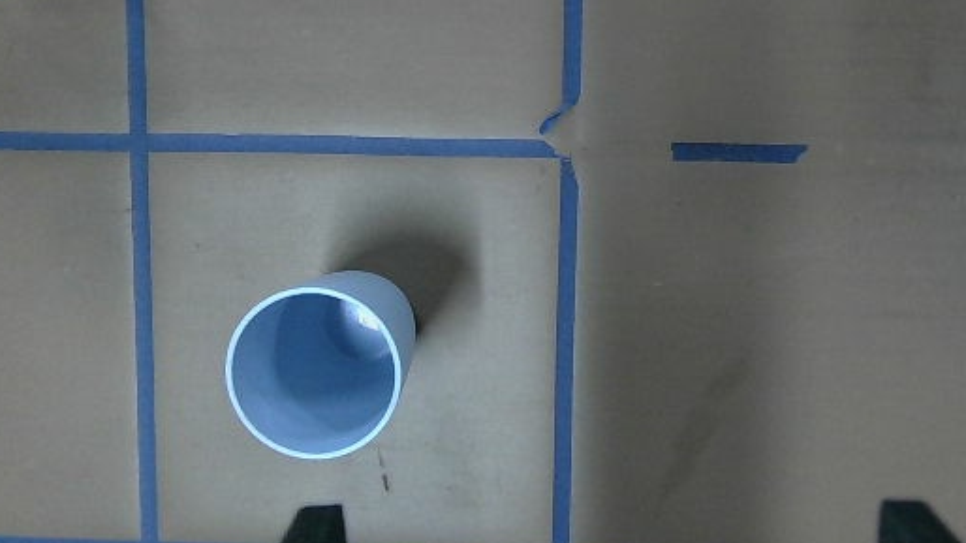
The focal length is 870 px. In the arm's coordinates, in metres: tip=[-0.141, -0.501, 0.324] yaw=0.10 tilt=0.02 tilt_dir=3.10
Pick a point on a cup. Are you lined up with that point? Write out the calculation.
Cup: at (322, 350)
Where the gripper would land: (584, 242)
Offset right in the image ≈ -0.146 m
Offset up in the image ≈ -0.058 m
Image right, in the arm's axes = (cos(yaw), sin(yaw)) = (cos(0.10), sin(0.10)) = (0.995, 0.100)
Image up, in the arm's axes = (-sin(yaw), cos(yaw)) = (-0.100, 0.995)
Move = offset right × image right + offset up × image up = -0.146 × (0.995, 0.100) + (-0.058) × (-0.100, 0.995) = (-0.139, -0.072) m
Goal = tip + move = (-0.141, -0.501) + (-0.139, -0.072) = (-0.280, -0.573) m
Length of the move = √((-0.139)² + (-0.072)²) = 0.157 m
Lined up (within 0.02 m)? 0.157 ≥ 0.02, so no
